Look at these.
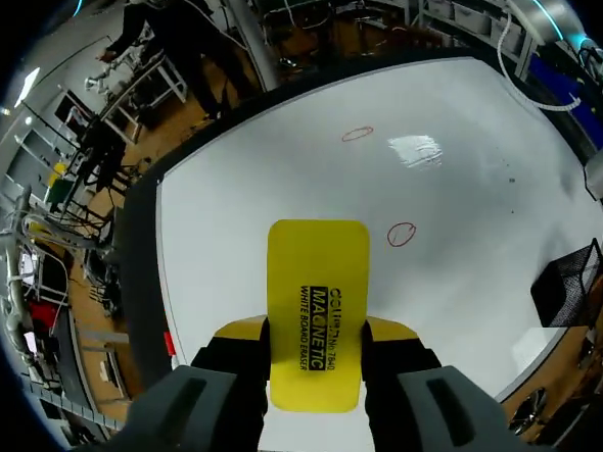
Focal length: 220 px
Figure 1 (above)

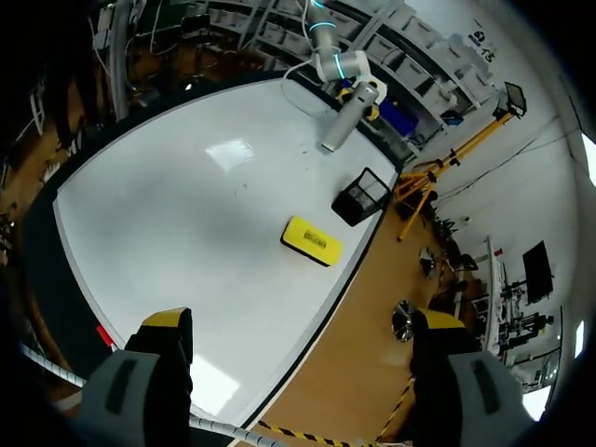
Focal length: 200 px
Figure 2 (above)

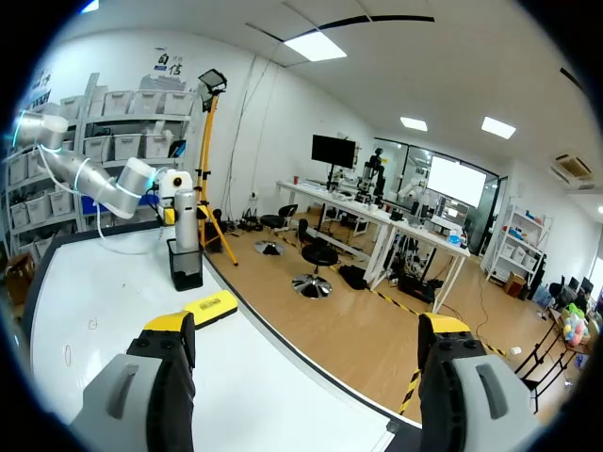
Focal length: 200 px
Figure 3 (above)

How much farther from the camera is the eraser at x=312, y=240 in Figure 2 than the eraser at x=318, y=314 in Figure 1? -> 0.259 m
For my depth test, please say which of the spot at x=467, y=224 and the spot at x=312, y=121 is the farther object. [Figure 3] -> The spot at x=467, y=224
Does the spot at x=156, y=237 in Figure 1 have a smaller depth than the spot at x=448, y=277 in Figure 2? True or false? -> True
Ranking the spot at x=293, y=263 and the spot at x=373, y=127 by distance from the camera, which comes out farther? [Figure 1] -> The spot at x=373, y=127
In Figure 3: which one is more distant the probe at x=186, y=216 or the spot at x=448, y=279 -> The spot at x=448, y=279
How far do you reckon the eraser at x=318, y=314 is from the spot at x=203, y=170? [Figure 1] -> 0.351 m
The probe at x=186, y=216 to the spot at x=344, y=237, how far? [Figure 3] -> 2.942 m
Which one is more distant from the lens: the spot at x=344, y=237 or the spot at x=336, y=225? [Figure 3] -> The spot at x=336, y=225
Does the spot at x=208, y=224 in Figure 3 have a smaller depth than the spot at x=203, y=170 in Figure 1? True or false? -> False
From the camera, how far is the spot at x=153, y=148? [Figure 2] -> 0.300 m
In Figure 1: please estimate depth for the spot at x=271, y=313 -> 0.091 m
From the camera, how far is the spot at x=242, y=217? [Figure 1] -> 0.291 m
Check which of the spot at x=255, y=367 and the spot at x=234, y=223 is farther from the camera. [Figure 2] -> The spot at x=234, y=223
